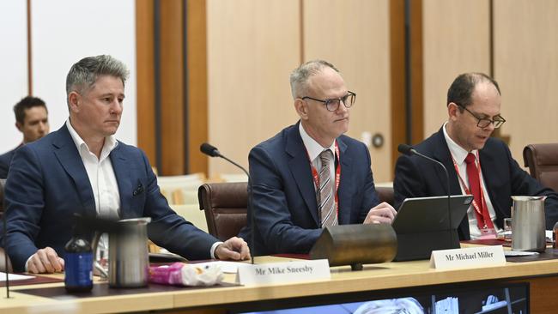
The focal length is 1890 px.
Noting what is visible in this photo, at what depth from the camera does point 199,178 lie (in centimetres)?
1571

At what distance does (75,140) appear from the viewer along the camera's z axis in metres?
7.21

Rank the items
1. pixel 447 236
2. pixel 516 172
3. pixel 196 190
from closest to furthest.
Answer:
pixel 447 236 < pixel 516 172 < pixel 196 190

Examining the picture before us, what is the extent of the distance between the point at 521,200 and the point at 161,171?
9609 mm

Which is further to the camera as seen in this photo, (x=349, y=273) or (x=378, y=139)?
(x=378, y=139)

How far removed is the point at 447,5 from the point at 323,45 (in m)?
1.34

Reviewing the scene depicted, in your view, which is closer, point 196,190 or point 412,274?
point 412,274

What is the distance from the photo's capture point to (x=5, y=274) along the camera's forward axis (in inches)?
210

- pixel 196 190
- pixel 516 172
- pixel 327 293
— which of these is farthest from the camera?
pixel 196 190

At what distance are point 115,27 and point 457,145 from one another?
7013mm

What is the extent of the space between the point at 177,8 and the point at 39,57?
5.99ft

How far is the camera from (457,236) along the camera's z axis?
22.0ft

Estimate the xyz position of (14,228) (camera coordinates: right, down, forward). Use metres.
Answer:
(-0.93, 0.25, 6.64)

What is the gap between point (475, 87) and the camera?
8.94m

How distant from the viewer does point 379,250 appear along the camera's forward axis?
19.4 feet

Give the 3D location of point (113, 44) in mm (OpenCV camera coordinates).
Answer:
(-1348, -921, 15398)

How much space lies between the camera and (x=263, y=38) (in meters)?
16.9

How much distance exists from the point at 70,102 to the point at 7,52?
7163 mm

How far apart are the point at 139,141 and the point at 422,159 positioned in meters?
7.52

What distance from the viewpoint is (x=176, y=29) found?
1619 centimetres

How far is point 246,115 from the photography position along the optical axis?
16.9 meters

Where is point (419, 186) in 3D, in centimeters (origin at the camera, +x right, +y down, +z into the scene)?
(64, 13, 855)

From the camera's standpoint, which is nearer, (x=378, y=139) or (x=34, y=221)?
(x=34, y=221)
